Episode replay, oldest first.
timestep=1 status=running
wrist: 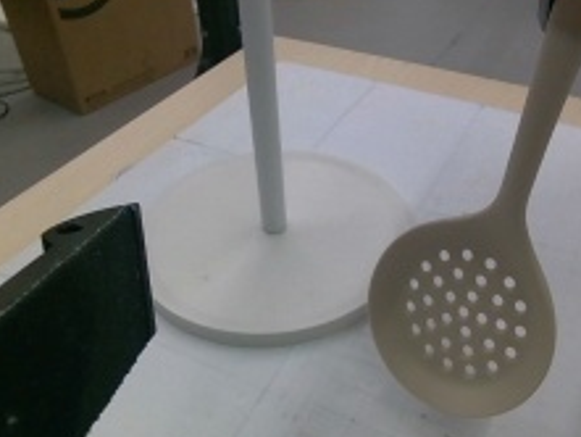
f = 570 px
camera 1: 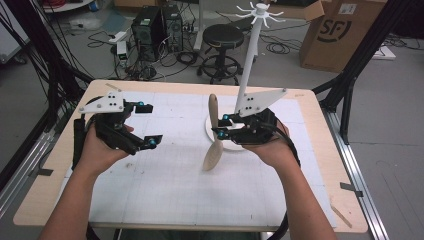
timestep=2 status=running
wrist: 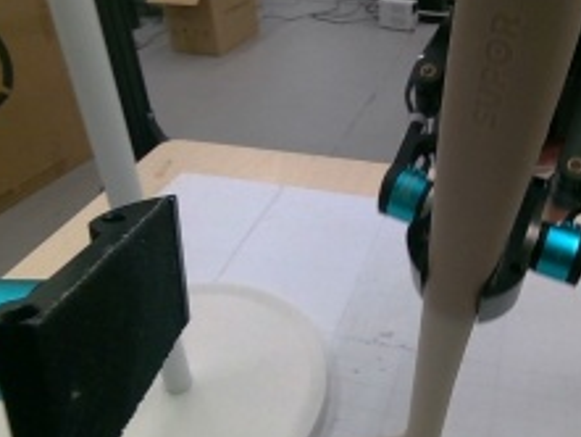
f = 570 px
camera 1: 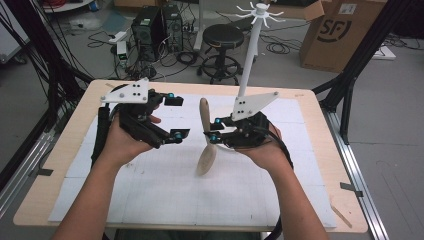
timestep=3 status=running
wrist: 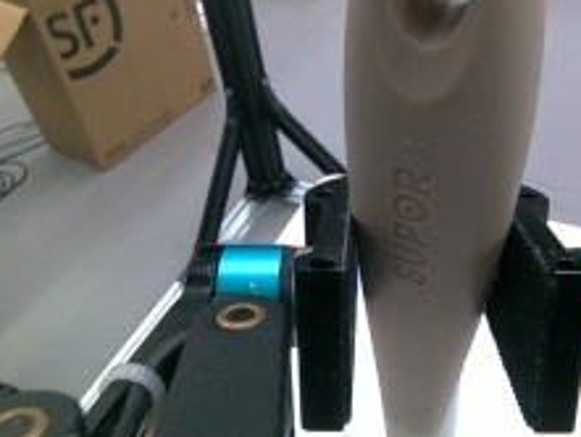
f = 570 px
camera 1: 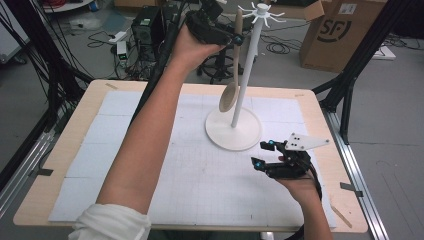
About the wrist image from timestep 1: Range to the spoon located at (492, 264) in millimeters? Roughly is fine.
The camera is 266 mm from the spoon located at (492, 264).
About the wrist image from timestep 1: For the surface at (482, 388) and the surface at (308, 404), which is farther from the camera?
It would be the surface at (308, 404).
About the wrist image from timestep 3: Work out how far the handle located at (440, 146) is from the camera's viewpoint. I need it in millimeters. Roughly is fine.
Maybe 79 mm.
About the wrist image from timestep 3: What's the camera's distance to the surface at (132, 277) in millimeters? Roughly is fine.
Close to 1480 mm.
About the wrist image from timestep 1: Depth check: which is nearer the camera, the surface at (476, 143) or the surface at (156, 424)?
The surface at (156, 424) is closer.
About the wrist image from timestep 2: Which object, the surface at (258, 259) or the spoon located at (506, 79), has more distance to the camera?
I'd go with the surface at (258, 259).
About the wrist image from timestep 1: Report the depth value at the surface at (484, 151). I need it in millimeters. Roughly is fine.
Roughly 527 mm.
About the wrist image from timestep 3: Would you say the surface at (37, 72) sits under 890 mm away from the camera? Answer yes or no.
No.
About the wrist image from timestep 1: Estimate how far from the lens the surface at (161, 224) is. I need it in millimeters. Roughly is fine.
I'd say 459 mm.
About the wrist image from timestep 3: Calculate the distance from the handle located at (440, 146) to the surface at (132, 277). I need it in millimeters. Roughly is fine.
Straight line: 1467 mm.
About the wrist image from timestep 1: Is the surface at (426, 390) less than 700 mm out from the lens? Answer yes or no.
Yes.
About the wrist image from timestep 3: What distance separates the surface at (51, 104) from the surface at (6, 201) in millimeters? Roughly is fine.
Estimated: 318 mm.
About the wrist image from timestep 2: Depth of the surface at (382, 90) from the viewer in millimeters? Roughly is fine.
2376 mm, roughly.
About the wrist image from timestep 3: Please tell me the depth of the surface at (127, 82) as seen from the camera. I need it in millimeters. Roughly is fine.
1764 mm from the camera.
